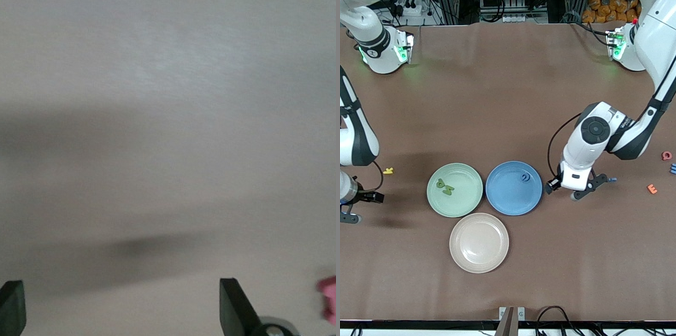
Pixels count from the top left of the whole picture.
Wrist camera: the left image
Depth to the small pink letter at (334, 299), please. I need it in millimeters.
It's 237 mm away.

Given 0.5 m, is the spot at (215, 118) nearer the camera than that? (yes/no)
Yes.

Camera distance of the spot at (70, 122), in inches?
It's about 7.4 in away.

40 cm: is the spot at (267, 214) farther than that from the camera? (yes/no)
No.

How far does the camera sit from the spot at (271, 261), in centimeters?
I'd estimate 22.9 cm.

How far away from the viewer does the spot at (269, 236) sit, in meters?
Approximately 0.225 m.

